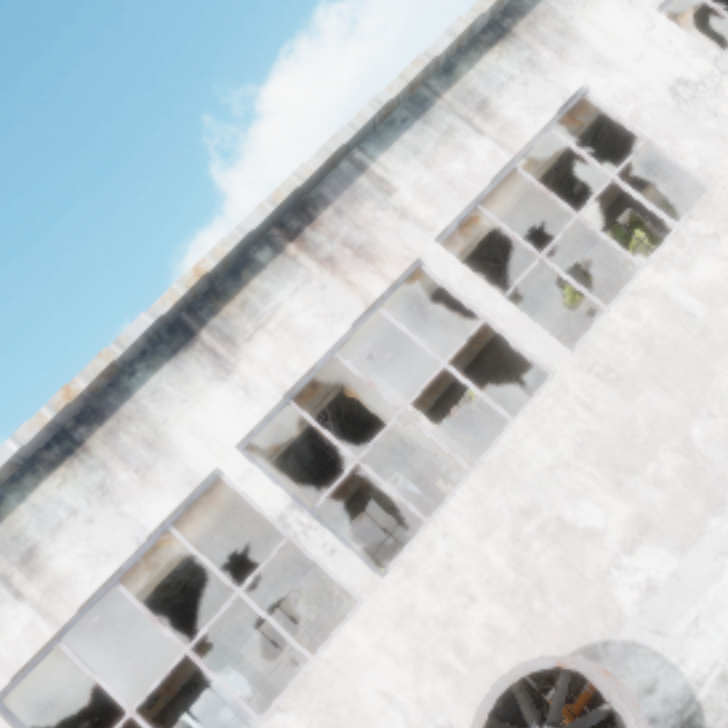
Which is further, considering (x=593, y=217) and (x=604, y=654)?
(x=593, y=217)

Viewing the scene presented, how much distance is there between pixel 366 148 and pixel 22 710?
32.5 ft

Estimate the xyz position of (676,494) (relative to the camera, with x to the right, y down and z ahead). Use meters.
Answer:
(4.33, 1.79, 11.38)

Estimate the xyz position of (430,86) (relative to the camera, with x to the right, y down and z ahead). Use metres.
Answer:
(1.10, -4.39, 13.27)

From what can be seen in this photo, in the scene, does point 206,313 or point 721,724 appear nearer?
point 721,724

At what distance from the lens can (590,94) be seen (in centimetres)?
1337

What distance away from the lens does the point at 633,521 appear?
1129 centimetres

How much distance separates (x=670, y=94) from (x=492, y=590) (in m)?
8.27

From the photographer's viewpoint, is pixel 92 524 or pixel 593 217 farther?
pixel 593 217

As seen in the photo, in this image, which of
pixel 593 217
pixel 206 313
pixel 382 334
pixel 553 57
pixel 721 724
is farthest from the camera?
pixel 593 217

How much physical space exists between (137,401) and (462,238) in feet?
22.1

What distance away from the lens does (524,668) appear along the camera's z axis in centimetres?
1017

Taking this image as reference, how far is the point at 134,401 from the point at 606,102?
8.48m

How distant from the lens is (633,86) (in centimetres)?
1322

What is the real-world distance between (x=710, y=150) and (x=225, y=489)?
9574 millimetres

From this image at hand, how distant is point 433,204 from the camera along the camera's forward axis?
1270cm

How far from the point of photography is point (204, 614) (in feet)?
94.6

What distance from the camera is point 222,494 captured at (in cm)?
1448

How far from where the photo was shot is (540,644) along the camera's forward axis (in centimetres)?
1090

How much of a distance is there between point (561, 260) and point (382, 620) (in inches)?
779

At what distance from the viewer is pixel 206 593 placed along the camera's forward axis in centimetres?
2857

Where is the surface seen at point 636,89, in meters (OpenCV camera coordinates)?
(4.42, -4.45, 13.20)

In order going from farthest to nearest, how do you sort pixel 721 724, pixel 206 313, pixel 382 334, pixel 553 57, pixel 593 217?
pixel 593 217 > pixel 382 334 > pixel 553 57 > pixel 206 313 > pixel 721 724
